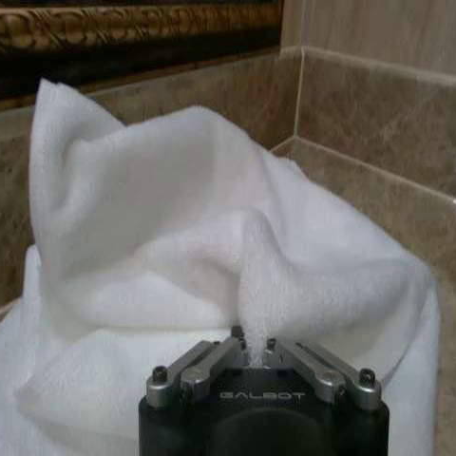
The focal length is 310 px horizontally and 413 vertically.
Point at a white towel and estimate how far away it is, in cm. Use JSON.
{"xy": [123, 266], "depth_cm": 20.7}
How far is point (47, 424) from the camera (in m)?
0.159
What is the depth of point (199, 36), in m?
0.326
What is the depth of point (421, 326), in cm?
20.5
